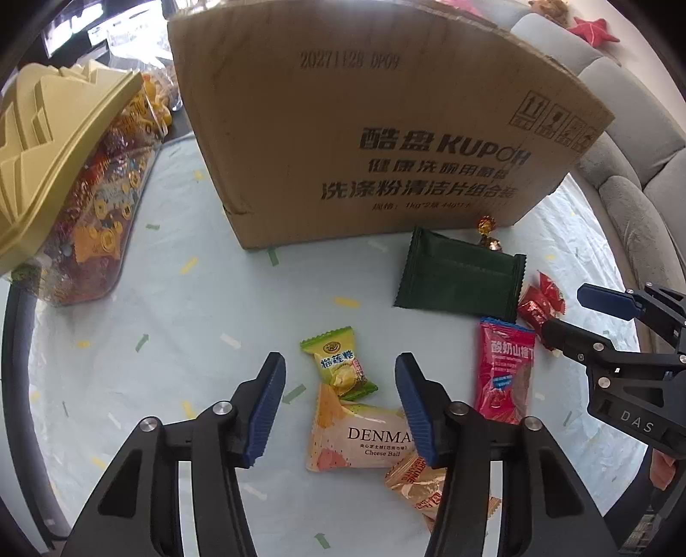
point 410,225 distance from viewpoint ... 17.2 cm
point 417,333 rearward offset from the cream Denmark cheese-ball pack @ 356,437 ... 4.7 cm
the green durian candy depth estimate ... 13.8 cm
pale cloth position in the image ... 129,377
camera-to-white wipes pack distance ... no white wipes pack in view
